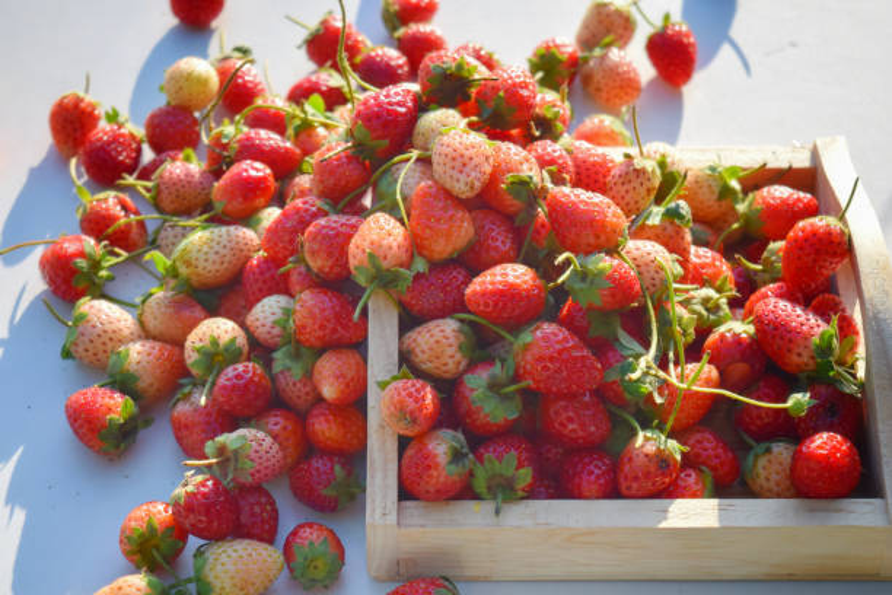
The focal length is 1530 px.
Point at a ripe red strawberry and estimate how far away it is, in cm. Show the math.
Position in the image: (556, 362)
Endpoints: (518, 344), (599, 381)
Size in pixels = sqrt((599 - 518)^2 + (381 - 344)^2) = 89 px
Real size ≈ 3.3 cm
Distance = focal length * real size / size in pixels = 1530 * 3.3 / 89 = 56.7 cm
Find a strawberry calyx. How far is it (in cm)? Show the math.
Position in the image: (500, 479)
Endpoints: (471, 477), (529, 481)
Size in pixels = sqrt((529 - 471)^2 + (481 - 477)^2) = 58 px
Real size ≈ 2.2 cm
Distance = focal length * real size / size in pixels = 1530 * 2.2 / 58 = 58.0 cm
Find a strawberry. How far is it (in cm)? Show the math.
Position in the image: (213, 255)
Endpoints: (166, 274), (257, 238)
Size in pixels = sqrt((257 - 166)^2 + (274 - 238)^2) = 98 px
Real size ≈ 4.1 cm
Distance = focal length * real size / size in pixels = 1530 * 4.1 / 98 = 64.0 cm
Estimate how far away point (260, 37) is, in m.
0.810
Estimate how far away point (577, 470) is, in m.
0.579
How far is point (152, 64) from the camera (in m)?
0.795
